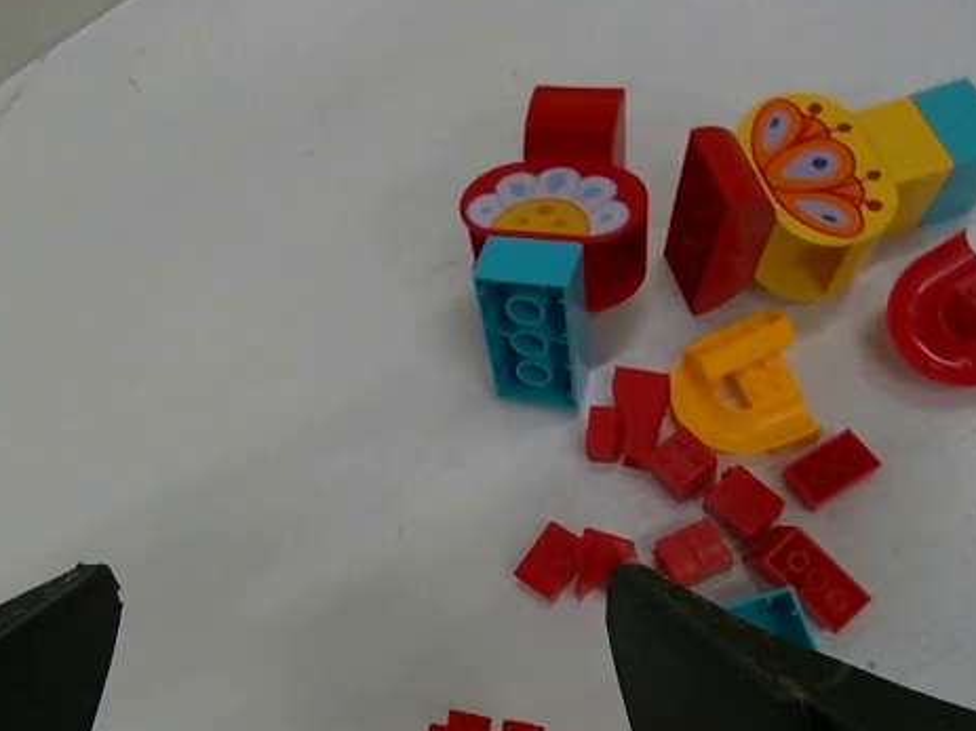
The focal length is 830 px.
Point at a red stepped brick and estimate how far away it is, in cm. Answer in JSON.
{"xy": [842, 460], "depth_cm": 26.3}
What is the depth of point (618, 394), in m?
0.288
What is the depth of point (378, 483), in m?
0.324
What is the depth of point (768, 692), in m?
0.087
